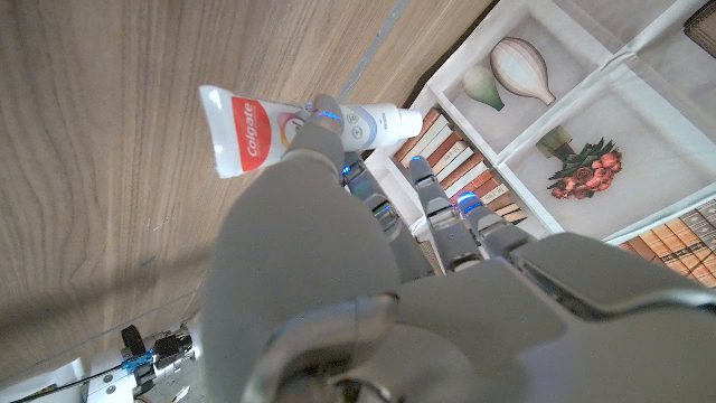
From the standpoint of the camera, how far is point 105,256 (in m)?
0.324

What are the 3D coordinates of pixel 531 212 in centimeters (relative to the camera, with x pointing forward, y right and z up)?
(43.5, 30.3, 0.3)

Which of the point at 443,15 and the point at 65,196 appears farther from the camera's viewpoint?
the point at 443,15

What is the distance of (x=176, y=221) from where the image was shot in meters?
0.355

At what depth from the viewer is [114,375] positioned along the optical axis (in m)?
0.297

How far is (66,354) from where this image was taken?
1.570ft

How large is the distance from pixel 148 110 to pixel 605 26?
571mm

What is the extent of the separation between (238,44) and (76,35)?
98 millimetres

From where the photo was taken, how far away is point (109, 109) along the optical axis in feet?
0.623

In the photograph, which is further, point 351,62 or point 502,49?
point 502,49

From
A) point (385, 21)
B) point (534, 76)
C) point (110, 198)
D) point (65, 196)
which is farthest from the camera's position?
point (534, 76)

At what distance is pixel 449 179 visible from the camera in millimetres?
506

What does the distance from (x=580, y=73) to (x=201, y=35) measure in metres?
0.491

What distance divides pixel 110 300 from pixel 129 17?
0.453 m

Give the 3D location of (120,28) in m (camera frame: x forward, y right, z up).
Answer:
(0.158, -0.152, 0.108)

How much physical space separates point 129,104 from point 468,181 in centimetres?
48.8

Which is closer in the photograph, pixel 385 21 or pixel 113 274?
pixel 385 21

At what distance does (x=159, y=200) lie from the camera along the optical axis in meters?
0.302

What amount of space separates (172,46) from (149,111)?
0.059m

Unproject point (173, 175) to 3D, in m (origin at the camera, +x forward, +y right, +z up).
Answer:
(0.284, -0.212, 0.041)

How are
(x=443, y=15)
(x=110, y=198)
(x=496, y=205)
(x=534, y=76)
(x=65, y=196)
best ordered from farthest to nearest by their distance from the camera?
(x=496, y=205), (x=534, y=76), (x=443, y=15), (x=110, y=198), (x=65, y=196)

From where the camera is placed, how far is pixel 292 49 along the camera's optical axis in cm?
24.9

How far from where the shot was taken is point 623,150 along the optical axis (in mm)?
364
